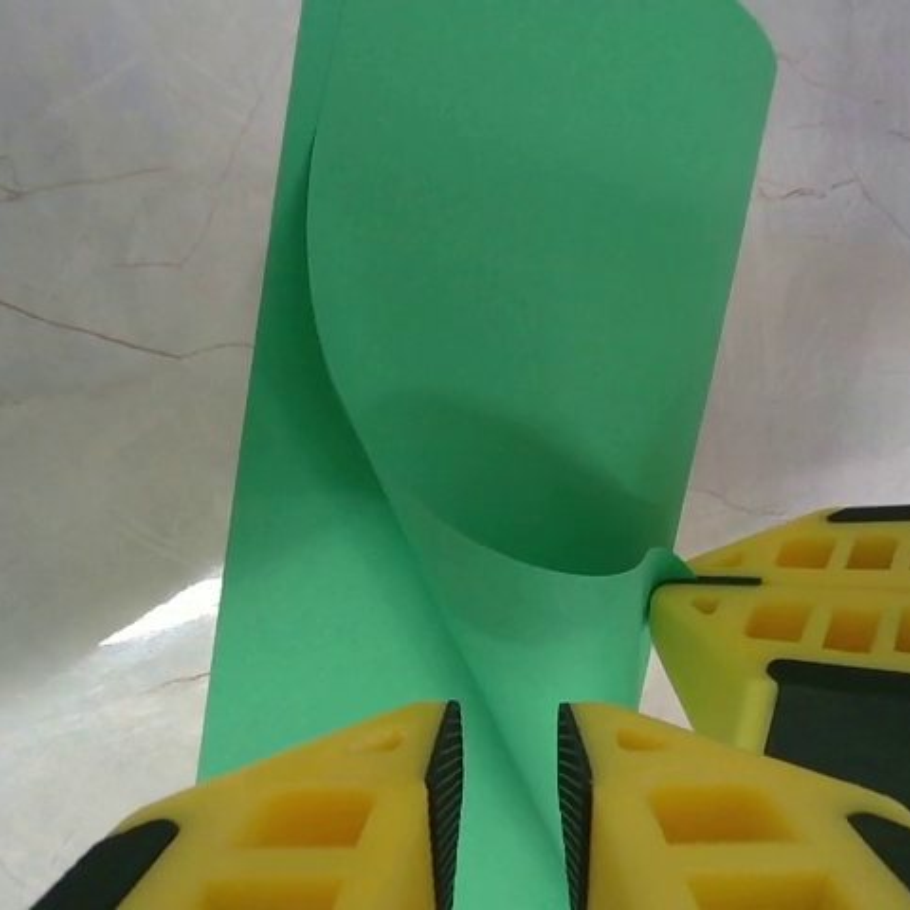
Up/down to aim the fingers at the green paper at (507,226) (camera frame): Up
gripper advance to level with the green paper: 6.1 centimetres
